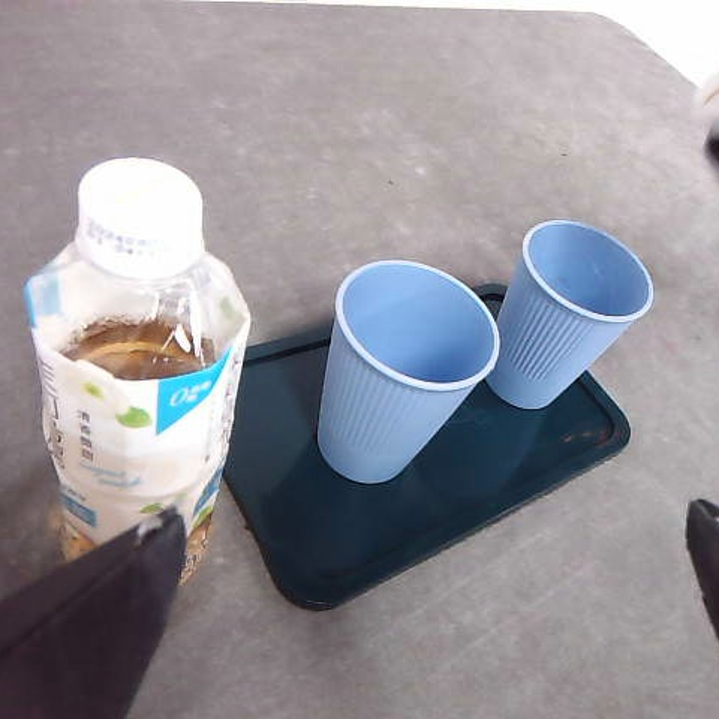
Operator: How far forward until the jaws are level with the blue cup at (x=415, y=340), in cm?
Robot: 25.9
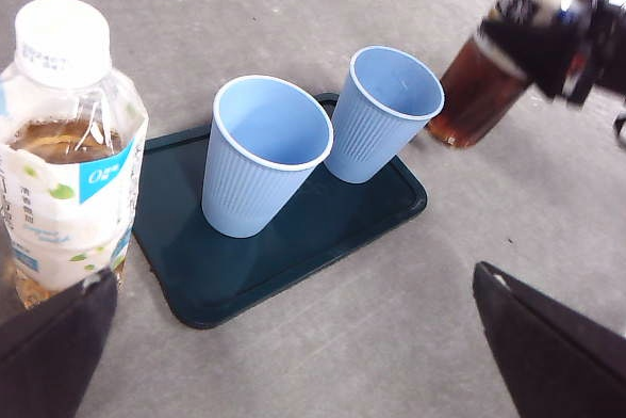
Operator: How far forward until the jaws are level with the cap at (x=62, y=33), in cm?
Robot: 6.7
